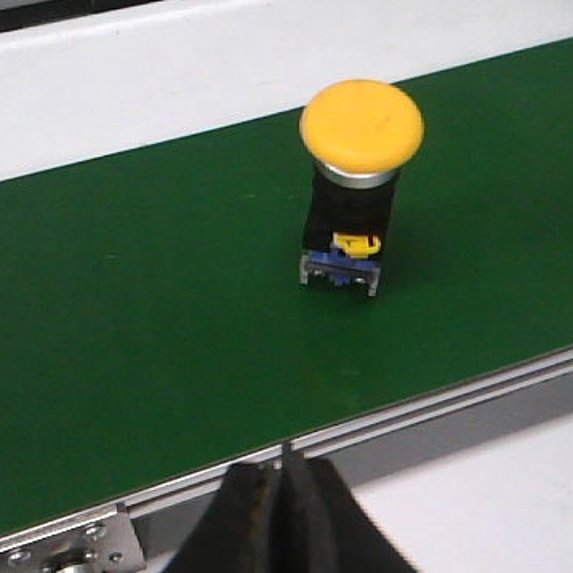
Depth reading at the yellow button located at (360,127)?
23.4 cm

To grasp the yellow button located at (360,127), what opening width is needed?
3.7 cm

